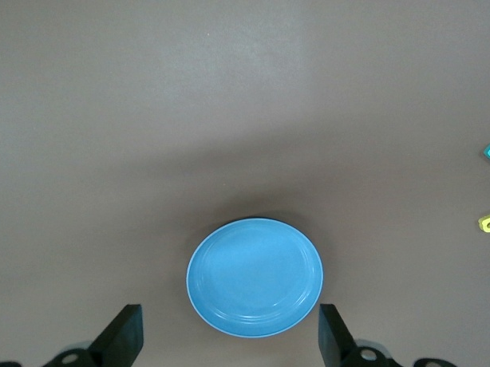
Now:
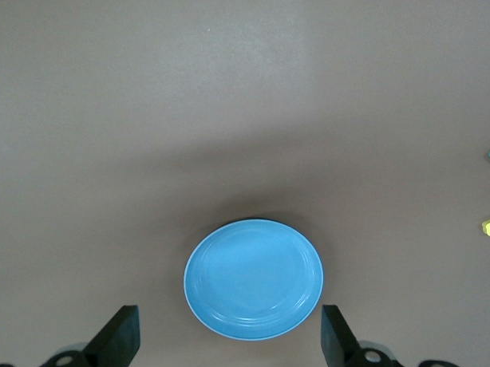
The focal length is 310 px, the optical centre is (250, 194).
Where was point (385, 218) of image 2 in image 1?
[383, 216]
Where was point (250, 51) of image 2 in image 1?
[248, 54]
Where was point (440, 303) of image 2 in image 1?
[439, 299]
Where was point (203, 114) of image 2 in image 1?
[203, 116]
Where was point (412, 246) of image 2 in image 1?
[410, 244]
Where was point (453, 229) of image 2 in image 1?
[450, 226]
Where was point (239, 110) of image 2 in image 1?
[239, 112]
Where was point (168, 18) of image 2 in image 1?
[169, 24]
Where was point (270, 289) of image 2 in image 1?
[271, 287]
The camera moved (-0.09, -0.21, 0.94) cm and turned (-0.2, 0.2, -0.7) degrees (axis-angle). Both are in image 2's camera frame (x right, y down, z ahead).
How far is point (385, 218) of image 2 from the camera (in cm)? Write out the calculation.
Match in image 1: (383, 216)
Lens distortion: small
Corrected for the turn = (383, 216) rotated by (0.2, -0.2, 0.7) degrees = (381, 216)
Disparity in x = 381 − 385 = -4 px, too small to triangulate
Estimated depth ≈ 44.5 cm
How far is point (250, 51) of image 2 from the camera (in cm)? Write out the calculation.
Match in image 1: (248, 54)
Lens distortion: small
Corrected for the turn = (248, 54) rotated by (0.2, -0.2, 0.7) degrees = (249, 53)
Disparity in y = 53 − 51 = 2 px, too small to triangulate
Estimated depth ≈ 36.9 cm
